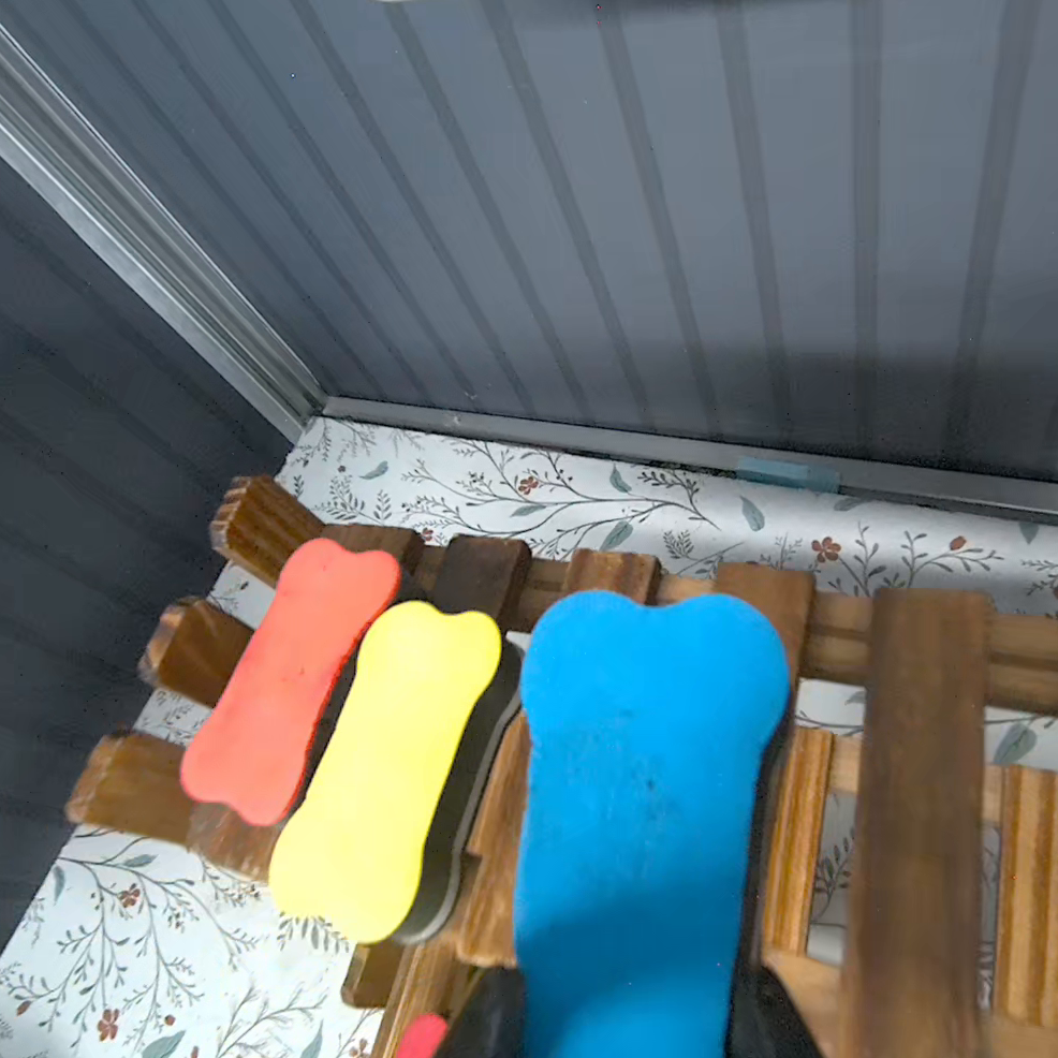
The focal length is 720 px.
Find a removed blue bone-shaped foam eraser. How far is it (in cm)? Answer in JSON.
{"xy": [656, 692], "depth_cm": 10.3}
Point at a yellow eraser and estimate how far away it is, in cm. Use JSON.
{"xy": [348, 857], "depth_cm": 15.9}
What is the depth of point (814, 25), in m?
0.29
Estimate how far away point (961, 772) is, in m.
0.15
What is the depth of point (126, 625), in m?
0.62
